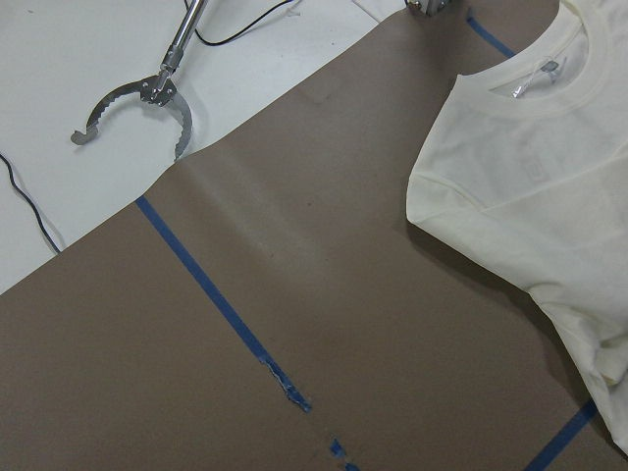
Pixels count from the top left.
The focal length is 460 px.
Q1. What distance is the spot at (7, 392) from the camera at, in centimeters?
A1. About 38.3 cm.

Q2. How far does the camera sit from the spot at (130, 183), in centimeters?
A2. About 56.7 cm from the camera.

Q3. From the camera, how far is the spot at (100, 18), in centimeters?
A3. Roughly 67.2 cm from the viewpoint.

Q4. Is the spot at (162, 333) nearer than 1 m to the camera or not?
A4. yep

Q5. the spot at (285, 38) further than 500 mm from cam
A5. yep

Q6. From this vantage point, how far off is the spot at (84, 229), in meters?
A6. It's about 0.547 m away.

